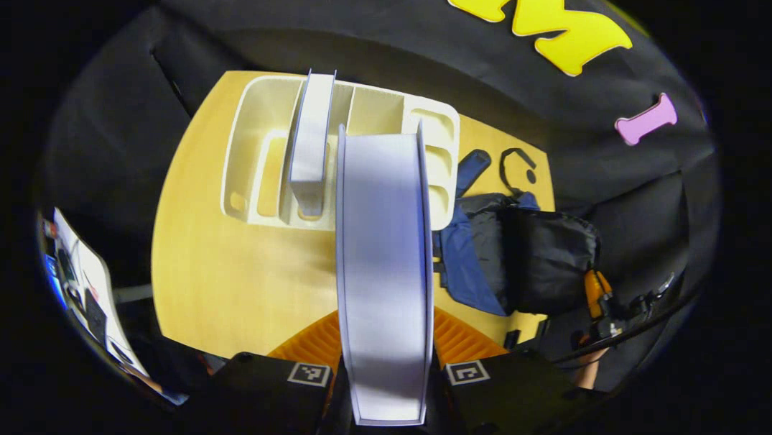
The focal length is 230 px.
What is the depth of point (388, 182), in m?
0.103
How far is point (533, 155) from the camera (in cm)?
65.6
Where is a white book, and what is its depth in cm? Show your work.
Location: (382, 188)
Endpoints: (337, 276), (431, 274)
Size in pixels = sqrt((431 - 337)**2 + (276 - 274)**2) = 94 px
Physical size ~ 4.0 cm
Depth = focal length * physical size / size in pixels = 230 * 4.0 / 94 = 9.8 cm
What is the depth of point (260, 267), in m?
0.362
